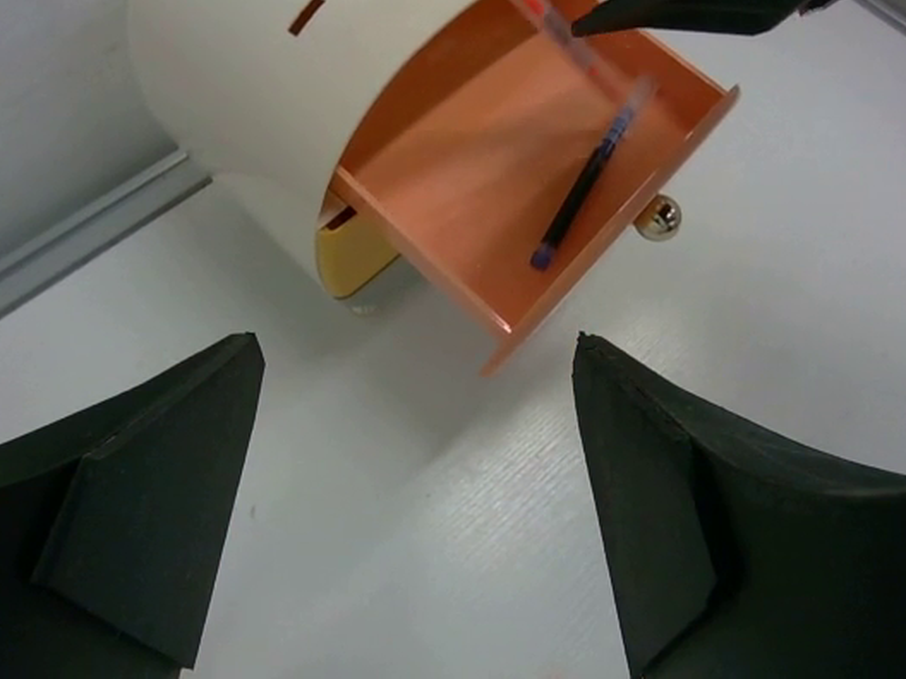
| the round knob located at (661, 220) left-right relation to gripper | right |
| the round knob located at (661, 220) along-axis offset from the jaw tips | 0.140 m |
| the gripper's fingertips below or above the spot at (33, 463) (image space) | above |
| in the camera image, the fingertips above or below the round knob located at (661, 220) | below |
